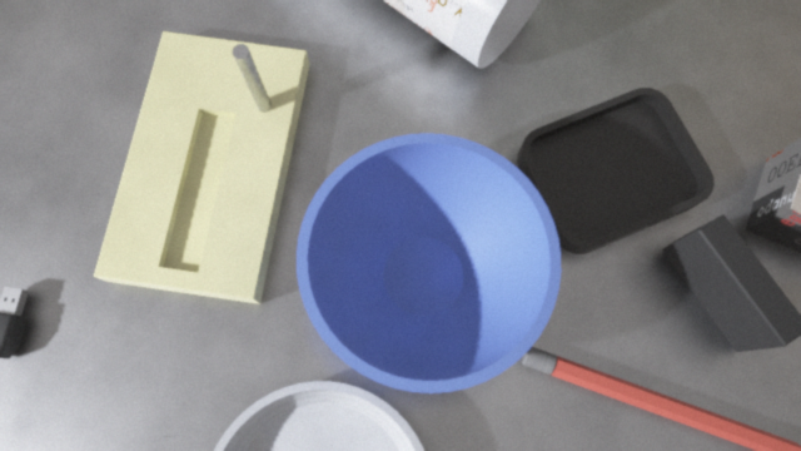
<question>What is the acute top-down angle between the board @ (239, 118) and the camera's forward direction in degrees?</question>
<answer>around 5 deg</answer>
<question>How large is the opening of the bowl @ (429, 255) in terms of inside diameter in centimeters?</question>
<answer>around 10 centimeters</answer>
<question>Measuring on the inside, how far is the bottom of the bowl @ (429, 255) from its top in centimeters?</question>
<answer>around 4 centimeters</answer>
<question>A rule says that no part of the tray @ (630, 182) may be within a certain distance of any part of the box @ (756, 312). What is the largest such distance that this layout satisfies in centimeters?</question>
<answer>around 1 centimeter</answer>
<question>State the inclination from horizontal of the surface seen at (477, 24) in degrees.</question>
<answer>around 63 deg</answer>
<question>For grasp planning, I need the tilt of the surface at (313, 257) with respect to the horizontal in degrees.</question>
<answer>around 74 deg</answer>
